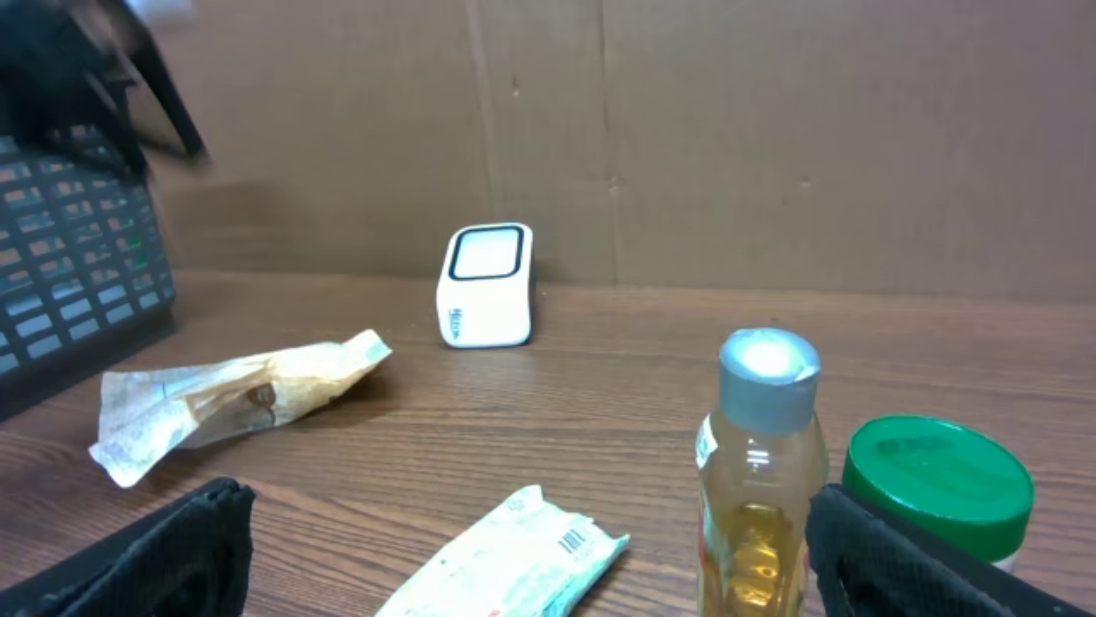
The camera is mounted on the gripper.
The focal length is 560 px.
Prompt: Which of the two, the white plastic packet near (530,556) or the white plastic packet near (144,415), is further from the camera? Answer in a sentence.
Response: Given the white plastic packet near (530,556) and the white plastic packet near (144,415), the farther one from the lens is the white plastic packet near (144,415).

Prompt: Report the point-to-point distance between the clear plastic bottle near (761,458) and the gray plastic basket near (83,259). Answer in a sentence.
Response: From the clear plastic bottle near (761,458) to the gray plastic basket near (83,259) it is 25.7 inches.

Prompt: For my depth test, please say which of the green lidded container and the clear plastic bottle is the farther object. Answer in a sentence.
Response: Out of the green lidded container and the clear plastic bottle, the one further from the camera is the green lidded container.

